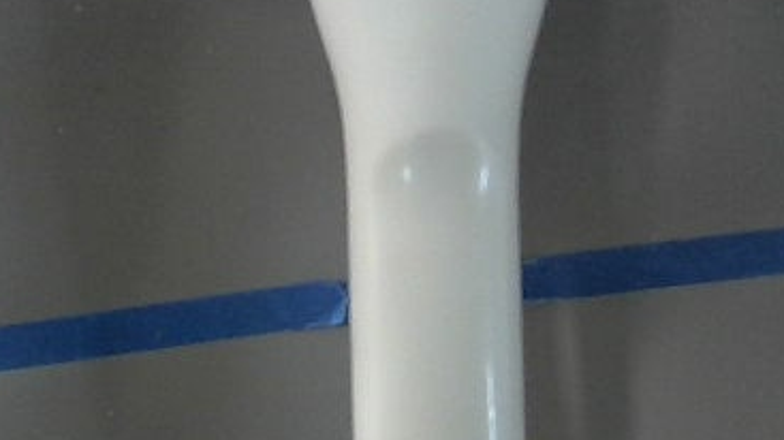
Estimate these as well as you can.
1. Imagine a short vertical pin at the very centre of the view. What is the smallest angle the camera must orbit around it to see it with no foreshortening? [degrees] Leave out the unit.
74
